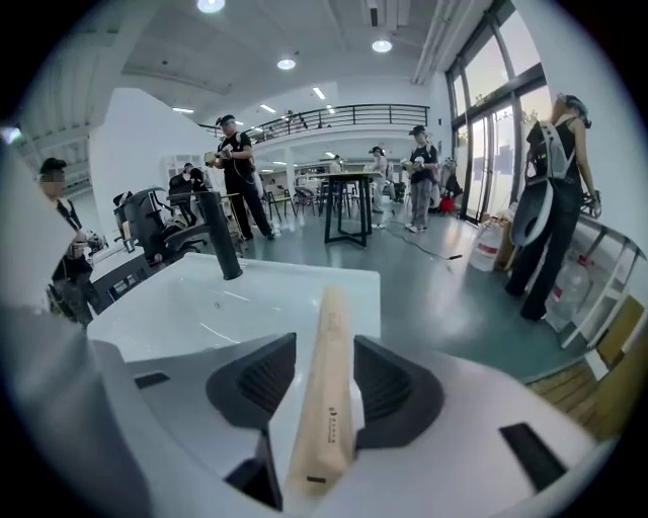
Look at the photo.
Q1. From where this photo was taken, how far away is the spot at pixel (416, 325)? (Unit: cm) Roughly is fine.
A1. 74

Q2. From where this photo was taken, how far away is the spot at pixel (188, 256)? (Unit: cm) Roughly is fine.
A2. 41

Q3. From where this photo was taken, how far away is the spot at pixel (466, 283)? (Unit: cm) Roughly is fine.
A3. 96

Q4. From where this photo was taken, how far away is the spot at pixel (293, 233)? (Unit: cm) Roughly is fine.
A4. 216

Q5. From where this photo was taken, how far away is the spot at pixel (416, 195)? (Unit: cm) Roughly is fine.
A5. 193

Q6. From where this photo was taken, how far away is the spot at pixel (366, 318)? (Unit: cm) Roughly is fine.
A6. 19

